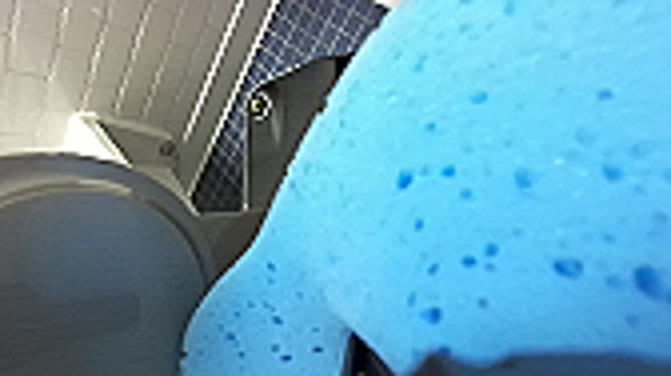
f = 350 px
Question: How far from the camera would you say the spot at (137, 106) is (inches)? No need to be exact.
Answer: 42

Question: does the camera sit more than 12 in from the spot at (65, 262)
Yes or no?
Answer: No.

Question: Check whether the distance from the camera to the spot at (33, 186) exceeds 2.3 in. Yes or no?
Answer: Yes.

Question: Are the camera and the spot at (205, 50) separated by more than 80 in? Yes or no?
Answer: No.

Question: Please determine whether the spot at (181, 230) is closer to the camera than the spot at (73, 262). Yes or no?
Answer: No.

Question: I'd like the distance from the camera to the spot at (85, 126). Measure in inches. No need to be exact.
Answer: 37

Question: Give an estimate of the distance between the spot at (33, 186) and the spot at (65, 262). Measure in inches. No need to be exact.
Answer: 1

